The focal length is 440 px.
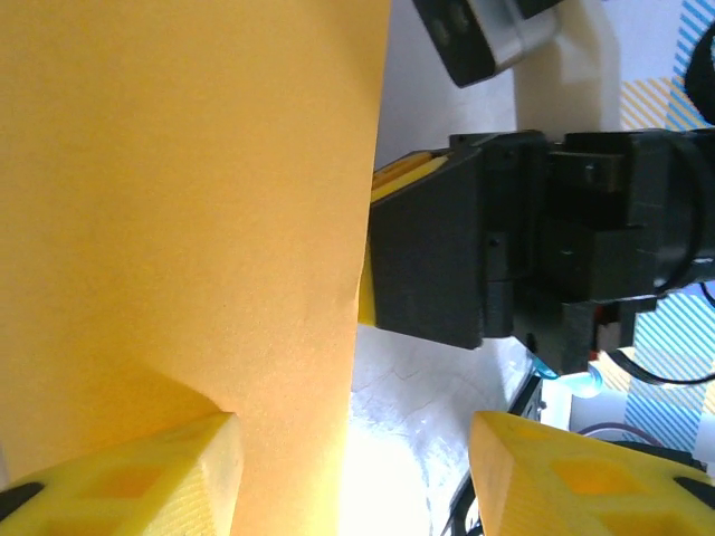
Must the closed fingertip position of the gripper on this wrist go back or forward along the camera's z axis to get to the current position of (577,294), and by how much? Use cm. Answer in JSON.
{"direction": "forward", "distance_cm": 2.3}

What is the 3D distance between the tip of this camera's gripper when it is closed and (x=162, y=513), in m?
0.044

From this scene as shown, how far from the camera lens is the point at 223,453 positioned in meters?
0.079

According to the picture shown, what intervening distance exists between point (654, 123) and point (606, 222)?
0.512 m

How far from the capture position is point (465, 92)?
0.253 metres

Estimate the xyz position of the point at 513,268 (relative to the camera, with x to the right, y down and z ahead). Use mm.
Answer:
(49, 0, 133)

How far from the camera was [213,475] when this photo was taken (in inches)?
2.86

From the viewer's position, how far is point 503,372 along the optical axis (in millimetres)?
392

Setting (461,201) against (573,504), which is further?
(461,201)

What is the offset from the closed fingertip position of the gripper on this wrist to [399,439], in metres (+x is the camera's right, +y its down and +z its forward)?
(0.027, 0.062, 0.158)

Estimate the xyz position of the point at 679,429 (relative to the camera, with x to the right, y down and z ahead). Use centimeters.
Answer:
(45.9, 22.3, 60.5)

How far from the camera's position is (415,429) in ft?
0.869

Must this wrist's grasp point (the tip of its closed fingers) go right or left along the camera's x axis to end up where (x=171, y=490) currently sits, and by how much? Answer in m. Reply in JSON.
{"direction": "left", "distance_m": 0.026}

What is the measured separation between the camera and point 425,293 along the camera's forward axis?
0.130 metres

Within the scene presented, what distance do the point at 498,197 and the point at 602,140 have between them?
0.029 m

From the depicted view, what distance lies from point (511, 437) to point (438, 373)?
20.8 cm

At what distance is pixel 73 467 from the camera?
0.224ft

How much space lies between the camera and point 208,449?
2.90 inches

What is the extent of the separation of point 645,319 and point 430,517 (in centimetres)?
45.9

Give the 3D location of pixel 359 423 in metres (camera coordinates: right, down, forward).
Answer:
(0.004, 0.076, 0.215)

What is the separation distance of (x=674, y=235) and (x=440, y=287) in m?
0.075

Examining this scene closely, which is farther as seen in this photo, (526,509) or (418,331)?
(418,331)

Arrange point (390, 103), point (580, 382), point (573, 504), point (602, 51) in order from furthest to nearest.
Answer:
point (580, 382)
point (390, 103)
point (602, 51)
point (573, 504)

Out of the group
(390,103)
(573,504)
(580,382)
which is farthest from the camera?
(580,382)

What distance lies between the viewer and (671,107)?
48.8cm

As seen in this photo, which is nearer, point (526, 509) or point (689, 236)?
point (526, 509)

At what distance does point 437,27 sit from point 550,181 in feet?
0.212
